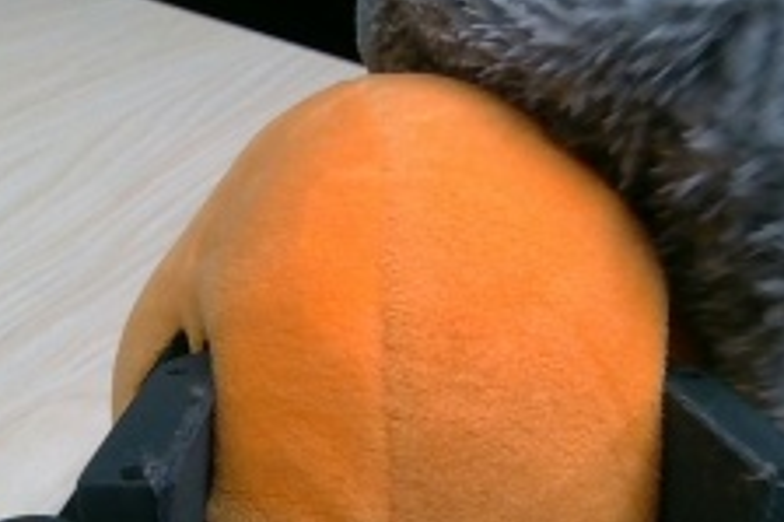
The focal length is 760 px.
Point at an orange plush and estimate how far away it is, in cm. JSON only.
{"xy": [404, 275], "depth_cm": 8.2}
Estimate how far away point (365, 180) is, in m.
0.085
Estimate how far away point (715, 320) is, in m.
0.097
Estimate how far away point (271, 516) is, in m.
0.082
